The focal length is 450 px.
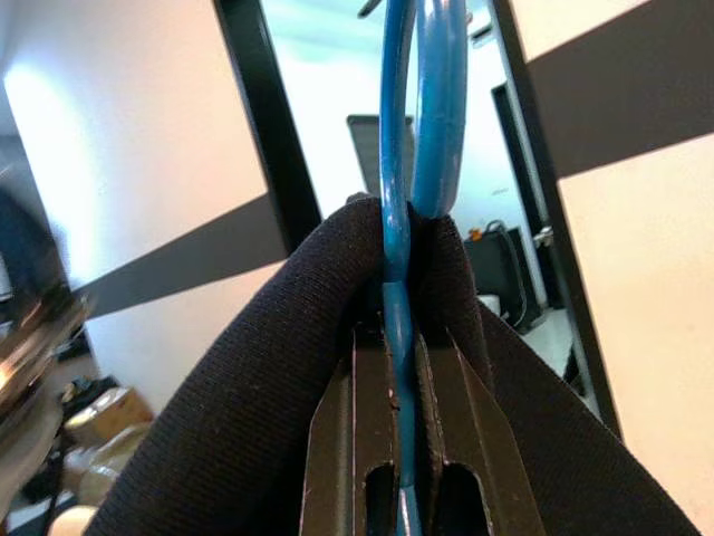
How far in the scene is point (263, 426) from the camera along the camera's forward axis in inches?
3.06

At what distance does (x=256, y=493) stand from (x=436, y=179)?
7.2 cm

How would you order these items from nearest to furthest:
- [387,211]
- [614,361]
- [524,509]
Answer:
[524,509] → [387,211] → [614,361]

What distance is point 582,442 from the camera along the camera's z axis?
0.11 meters

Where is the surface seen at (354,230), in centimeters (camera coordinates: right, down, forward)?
(0.0, -0.6, 9.5)

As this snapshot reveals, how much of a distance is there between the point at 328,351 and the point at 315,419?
0.047 ft

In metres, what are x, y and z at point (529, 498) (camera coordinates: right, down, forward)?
(0.024, 0.032, 0.061)

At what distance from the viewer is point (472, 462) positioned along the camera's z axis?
0.06m

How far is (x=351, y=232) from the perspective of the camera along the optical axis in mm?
94

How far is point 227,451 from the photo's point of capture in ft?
0.25

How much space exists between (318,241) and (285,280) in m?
0.01

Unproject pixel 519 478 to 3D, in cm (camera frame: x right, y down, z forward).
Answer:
(2.3, 3.0, 6.3)

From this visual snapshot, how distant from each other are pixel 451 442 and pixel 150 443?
0.173 feet

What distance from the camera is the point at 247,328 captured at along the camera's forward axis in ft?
0.28

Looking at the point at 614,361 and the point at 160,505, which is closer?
the point at 160,505

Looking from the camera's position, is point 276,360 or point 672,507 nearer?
point 276,360

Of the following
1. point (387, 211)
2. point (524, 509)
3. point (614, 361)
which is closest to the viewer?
point (524, 509)

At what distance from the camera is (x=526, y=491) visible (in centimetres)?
6.2

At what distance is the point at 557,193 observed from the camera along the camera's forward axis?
2.463 feet

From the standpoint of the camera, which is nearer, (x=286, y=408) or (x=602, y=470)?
(x=286, y=408)

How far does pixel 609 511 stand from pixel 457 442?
70mm

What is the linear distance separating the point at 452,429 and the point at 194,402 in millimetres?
44

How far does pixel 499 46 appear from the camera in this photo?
75.2 centimetres
